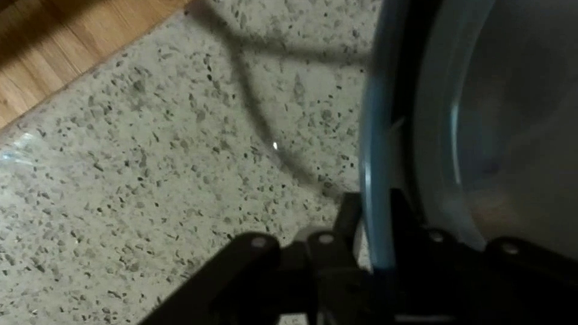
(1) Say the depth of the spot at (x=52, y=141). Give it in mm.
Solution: 215 millimetres, roughly.
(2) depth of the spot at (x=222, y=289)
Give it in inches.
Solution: 4.0 inches or so.
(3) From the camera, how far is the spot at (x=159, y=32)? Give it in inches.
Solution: Depth: 8.7 inches.
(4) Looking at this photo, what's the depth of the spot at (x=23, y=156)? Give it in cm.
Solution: Close to 21.3 centimetres.
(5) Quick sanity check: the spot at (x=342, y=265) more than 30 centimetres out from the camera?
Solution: no
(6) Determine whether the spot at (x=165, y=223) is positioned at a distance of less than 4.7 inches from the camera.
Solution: no
